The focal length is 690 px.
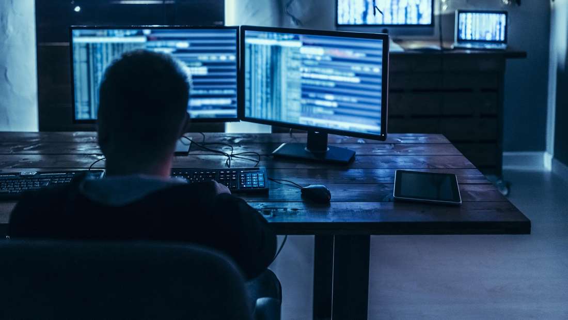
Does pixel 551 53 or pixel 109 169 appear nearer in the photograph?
pixel 109 169

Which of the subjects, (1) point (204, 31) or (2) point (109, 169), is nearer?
(2) point (109, 169)

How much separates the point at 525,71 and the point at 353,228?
352 cm

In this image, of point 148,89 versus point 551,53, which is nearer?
point 148,89

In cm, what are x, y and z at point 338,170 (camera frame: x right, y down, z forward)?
(17, 3, 209)

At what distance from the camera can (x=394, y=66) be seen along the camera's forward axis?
13.5 feet

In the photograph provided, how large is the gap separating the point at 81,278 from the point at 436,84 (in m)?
3.50

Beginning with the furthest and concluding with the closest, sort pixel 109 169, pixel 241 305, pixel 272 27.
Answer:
pixel 272 27 > pixel 109 169 > pixel 241 305

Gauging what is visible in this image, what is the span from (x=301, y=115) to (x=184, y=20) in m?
2.29

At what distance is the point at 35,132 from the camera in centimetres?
256

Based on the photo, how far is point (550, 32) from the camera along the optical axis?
4668 mm

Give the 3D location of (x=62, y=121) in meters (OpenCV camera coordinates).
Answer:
(-1.40, -0.25, 4.35)

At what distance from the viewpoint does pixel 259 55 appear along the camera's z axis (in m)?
2.26

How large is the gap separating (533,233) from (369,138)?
1707 mm

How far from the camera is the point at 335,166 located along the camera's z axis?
2.13 metres

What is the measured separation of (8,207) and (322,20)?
3.19 metres

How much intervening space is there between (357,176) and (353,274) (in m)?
0.37

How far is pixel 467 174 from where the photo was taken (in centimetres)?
204

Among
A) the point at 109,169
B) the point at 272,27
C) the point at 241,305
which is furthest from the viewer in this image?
the point at 272,27

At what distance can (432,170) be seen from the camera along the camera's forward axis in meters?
2.08

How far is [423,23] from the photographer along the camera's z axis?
14.2ft

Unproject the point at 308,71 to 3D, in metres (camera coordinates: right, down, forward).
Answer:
(0.08, -0.28, 2.20)

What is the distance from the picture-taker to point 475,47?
424cm
